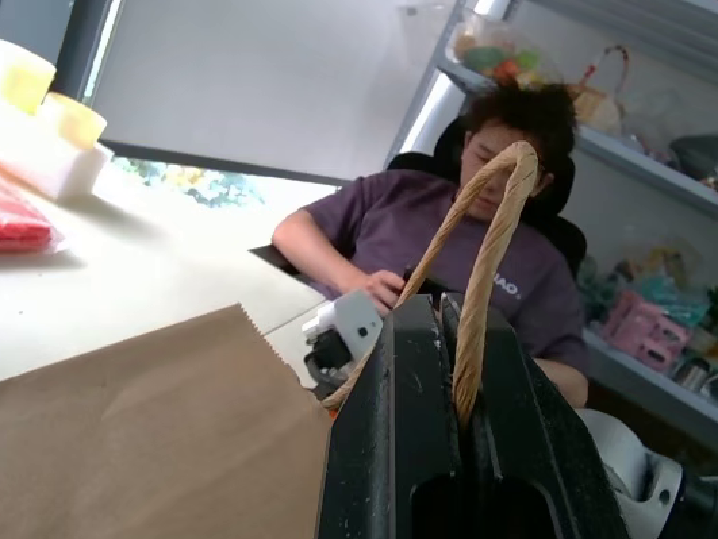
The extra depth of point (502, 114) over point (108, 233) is thirty-six centimetres.
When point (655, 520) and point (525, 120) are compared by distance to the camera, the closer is point (655, 520).
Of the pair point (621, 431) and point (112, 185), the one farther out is point (112, 185).
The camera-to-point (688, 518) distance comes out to twenty-four centimetres.
